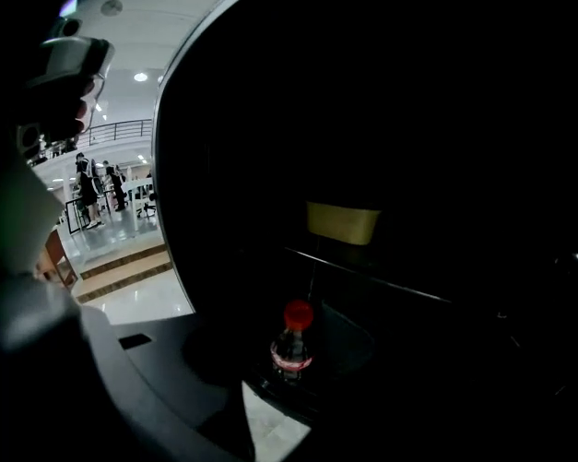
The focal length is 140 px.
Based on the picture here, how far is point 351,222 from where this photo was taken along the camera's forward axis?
15.7 cm

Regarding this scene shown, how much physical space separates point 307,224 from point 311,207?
0.103 feet

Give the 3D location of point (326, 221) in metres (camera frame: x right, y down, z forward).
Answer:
(0.049, -0.012, 0.176)

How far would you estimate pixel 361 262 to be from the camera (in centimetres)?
13.7

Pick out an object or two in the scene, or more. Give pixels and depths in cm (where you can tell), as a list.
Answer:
- soda bottle (292,347)
- red cap (298,313)
- yellow tub (341,223): 16.4 cm

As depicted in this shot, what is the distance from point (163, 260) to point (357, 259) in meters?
1.89

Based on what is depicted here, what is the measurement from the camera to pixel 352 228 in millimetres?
159

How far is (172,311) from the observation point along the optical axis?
856 millimetres

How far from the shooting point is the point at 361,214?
0.479 ft

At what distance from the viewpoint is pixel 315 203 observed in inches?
7.06

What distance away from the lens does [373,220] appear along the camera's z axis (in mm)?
150

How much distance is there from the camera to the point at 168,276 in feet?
3.88

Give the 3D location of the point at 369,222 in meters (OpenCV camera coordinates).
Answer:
(0.094, -0.010, 0.150)

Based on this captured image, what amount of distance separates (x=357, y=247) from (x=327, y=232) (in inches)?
1.68
